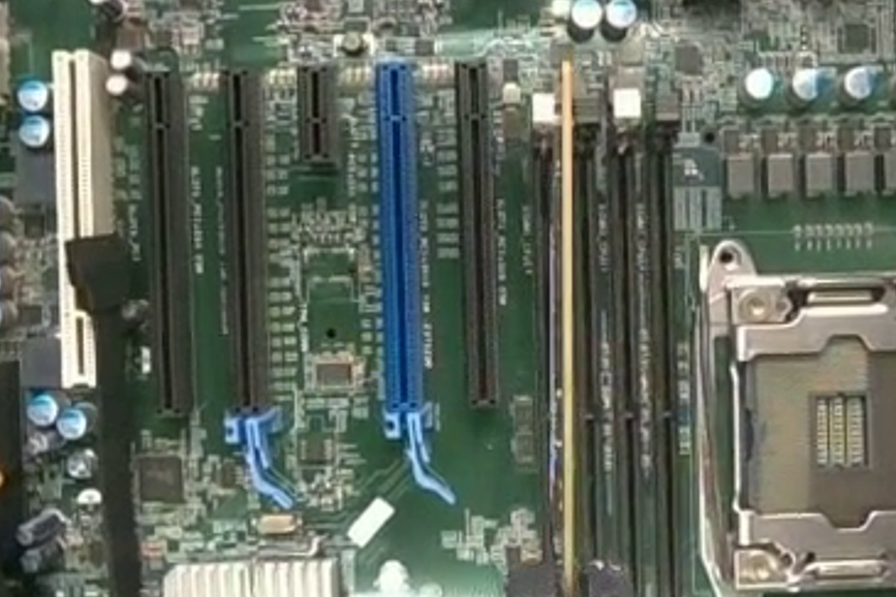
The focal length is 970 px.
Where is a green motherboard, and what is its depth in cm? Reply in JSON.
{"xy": [335, 158], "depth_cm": 25.4}
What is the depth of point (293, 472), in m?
0.263
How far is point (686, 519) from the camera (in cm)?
26.3
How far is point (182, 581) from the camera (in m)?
0.255
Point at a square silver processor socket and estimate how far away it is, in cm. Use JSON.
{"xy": [840, 413], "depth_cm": 26.2}
